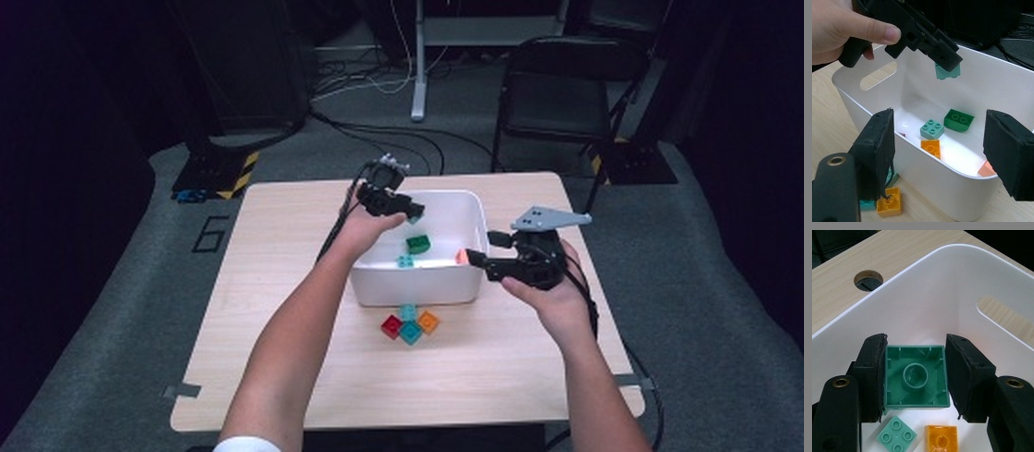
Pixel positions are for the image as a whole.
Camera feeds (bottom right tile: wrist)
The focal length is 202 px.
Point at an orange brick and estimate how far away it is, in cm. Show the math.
Location: (941, 438)
Edge pixels: (925, 438), (957, 438)
Span in the image = 957 − 925 = 32 px
Physical span ≈ 3.4 cm
Distance = focal length × physical span / span in the image = 202 × 3.4 / 32 = 21.5 cm
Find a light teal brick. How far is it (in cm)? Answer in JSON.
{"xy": [897, 435], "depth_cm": 21.0}
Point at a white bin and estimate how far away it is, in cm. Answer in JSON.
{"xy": [961, 251], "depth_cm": 17.6}
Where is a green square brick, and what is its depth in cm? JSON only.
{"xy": [915, 378], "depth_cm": 9.6}
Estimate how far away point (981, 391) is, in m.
0.076
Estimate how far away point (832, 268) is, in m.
0.352
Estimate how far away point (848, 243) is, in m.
1.297
